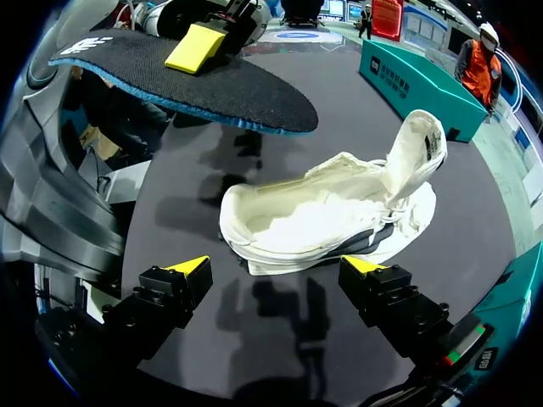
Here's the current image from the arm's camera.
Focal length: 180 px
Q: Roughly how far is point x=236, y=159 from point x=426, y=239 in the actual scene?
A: 13.8 inches
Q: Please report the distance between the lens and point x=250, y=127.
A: 3.4 inches
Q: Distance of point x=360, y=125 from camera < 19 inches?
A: yep
